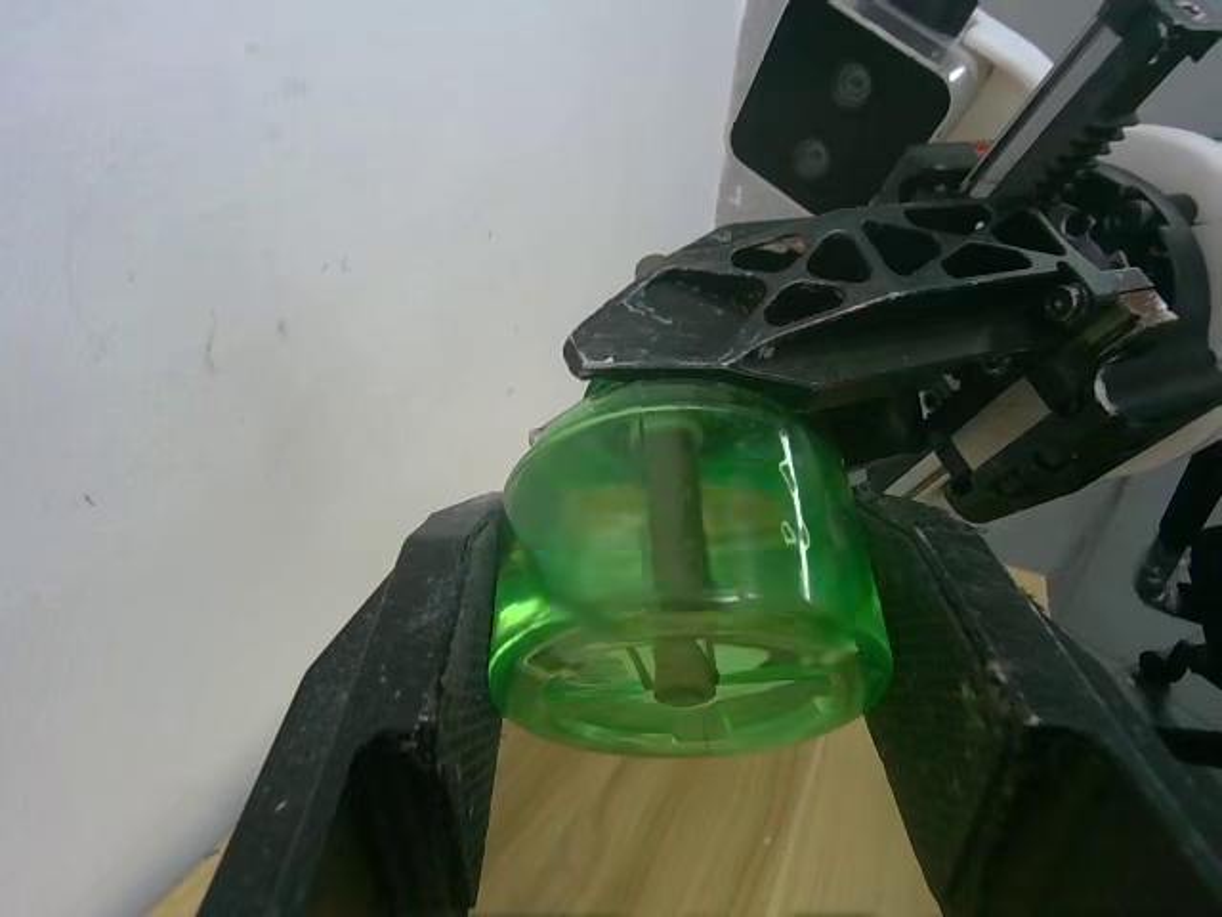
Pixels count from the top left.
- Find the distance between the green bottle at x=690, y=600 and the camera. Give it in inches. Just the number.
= 2.7
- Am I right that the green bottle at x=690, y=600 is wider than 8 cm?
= No.
